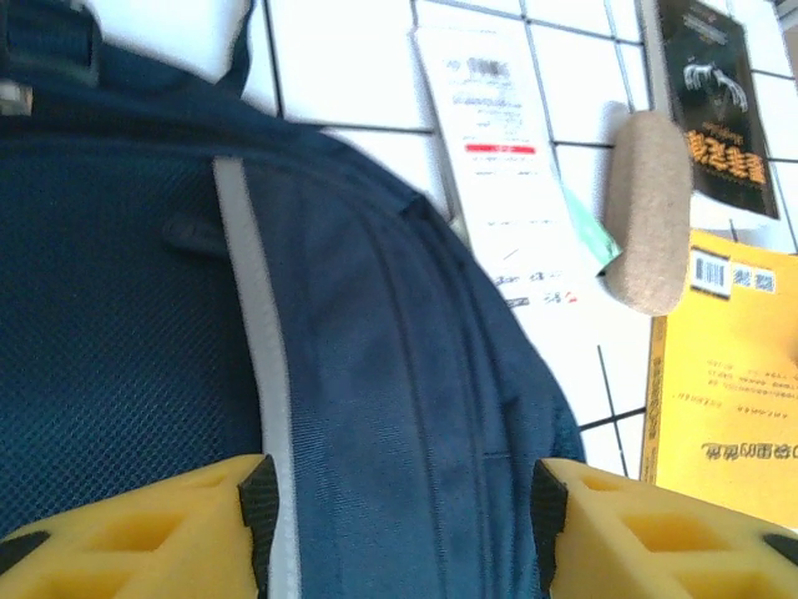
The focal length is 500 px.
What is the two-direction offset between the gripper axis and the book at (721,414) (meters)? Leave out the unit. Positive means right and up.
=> (+0.234, -0.160)
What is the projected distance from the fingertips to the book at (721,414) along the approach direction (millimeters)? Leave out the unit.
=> 215
